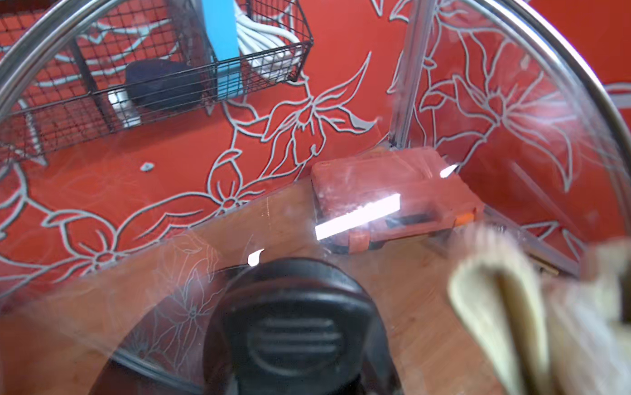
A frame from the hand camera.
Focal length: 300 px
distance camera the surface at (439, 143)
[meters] 0.745 m.
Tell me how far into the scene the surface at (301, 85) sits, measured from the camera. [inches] 22.9 in.
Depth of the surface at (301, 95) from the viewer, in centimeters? 59.3 cm.
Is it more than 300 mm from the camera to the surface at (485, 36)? Yep.
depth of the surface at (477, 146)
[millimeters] 668 mm.
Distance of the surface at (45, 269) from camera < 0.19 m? Nope.
